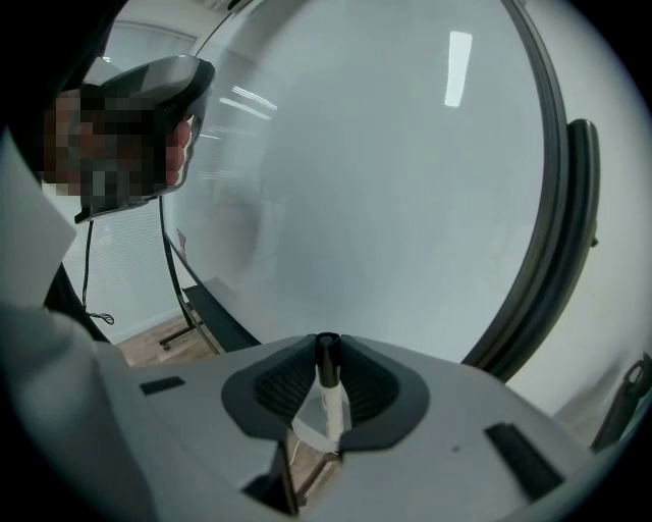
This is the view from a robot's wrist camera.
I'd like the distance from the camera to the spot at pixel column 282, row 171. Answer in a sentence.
It's 142 mm away.
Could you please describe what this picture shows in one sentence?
A wide-angle view from a gripper shows a large, glossy whiteboard with a dark frame, with a blurred-out hand holding a grey and black device at the left and the gripper's dark jaws at the bottom.
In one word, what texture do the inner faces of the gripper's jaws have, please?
Ridged
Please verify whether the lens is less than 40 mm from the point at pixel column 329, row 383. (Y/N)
N
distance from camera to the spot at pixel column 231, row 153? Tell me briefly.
175 mm from the camera.
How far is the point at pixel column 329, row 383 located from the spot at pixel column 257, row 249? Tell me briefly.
About 161 mm, straight-line.
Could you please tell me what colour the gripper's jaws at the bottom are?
Dark grey or black
